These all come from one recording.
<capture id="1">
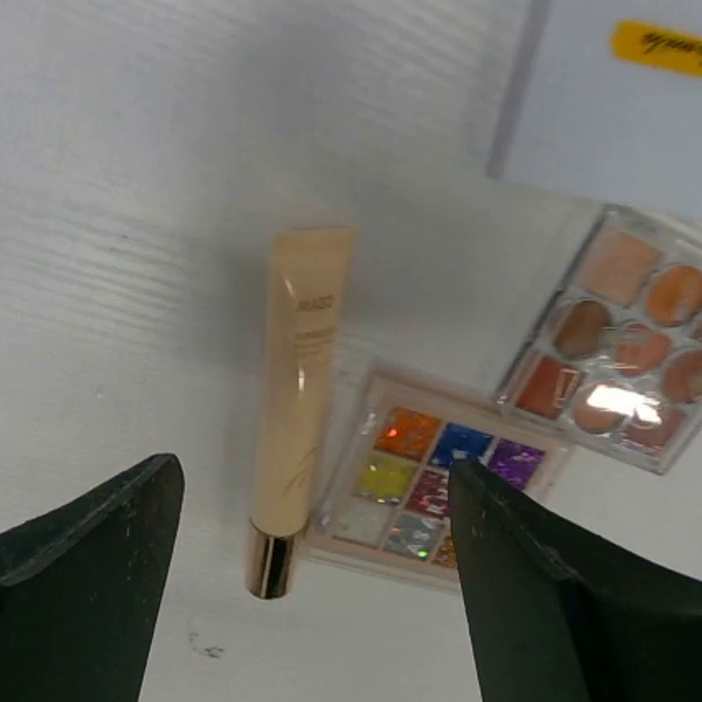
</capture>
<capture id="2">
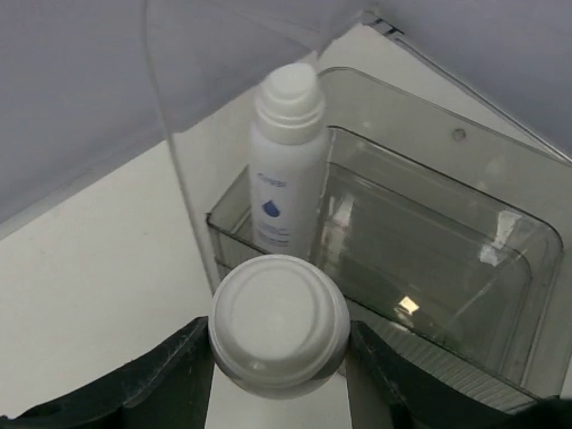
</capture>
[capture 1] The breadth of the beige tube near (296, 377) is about 0.02 meters.
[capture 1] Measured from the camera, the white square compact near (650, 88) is 0.16 meters away.
